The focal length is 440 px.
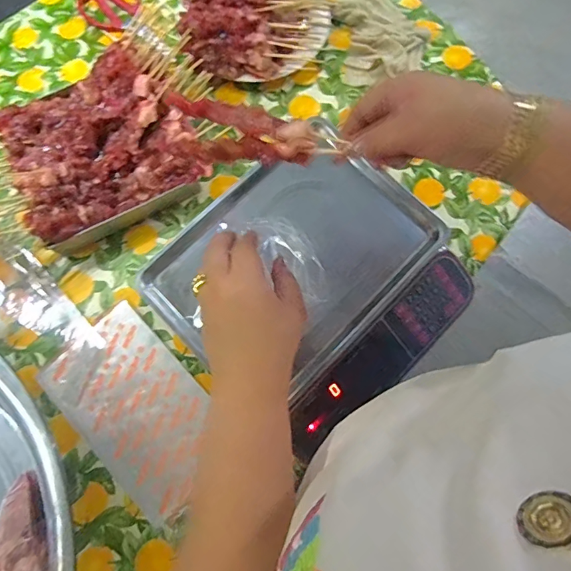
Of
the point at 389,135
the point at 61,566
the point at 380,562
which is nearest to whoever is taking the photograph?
the point at 380,562

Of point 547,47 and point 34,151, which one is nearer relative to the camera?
point 34,151

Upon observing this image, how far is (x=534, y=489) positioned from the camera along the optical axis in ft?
0.65

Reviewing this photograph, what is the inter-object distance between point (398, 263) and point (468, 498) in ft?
1.22

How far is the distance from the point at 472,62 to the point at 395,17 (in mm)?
150

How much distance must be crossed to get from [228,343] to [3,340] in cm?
43.1

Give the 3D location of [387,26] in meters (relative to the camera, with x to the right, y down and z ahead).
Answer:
(0.172, -0.437, 0.714)

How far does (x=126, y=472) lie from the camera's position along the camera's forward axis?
0.58m

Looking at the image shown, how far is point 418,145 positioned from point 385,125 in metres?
0.03

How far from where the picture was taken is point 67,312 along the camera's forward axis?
62.5 cm

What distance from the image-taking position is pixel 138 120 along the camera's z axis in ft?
1.91

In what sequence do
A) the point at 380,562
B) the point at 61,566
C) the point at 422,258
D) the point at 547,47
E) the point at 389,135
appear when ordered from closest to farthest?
the point at 380,562 < the point at 389,135 < the point at 61,566 < the point at 422,258 < the point at 547,47

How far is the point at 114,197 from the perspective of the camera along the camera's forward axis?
635mm

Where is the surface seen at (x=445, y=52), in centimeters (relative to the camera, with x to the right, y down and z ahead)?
(27.0, -39.6, 72.2)

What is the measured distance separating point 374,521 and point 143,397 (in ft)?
1.44

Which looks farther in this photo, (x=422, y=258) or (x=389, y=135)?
(x=422, y=258)

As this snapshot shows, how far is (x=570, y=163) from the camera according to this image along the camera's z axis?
30.2 centimetres

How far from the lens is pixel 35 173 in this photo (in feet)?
1.90

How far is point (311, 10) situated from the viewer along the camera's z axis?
0.69 m

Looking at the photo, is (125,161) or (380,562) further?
(125,161)

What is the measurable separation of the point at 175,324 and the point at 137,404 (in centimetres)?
14.5

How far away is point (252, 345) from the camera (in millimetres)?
362

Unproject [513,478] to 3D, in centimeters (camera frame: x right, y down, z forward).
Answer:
(10.3, 8.6, 20.8)
